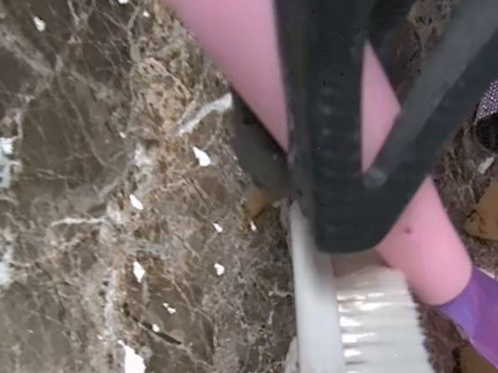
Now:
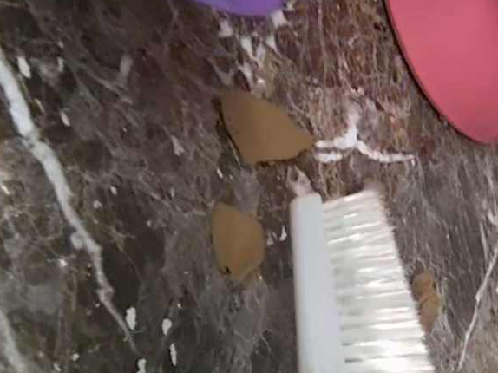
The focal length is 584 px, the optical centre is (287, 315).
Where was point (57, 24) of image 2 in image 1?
hidden
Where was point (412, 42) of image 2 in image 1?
out of view
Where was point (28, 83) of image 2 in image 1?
hidden
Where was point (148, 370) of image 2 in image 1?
out of view
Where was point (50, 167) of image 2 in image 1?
out of view
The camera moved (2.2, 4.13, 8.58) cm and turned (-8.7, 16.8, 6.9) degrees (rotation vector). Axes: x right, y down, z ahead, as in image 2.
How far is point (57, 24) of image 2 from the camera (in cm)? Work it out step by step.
In image 1: hidden, so can't triangulate
Depth ≈ 18.1 cm
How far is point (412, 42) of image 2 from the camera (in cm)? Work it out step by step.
In image 1: out of view, so can't triangulate
Depth ≈ 28.2 cm
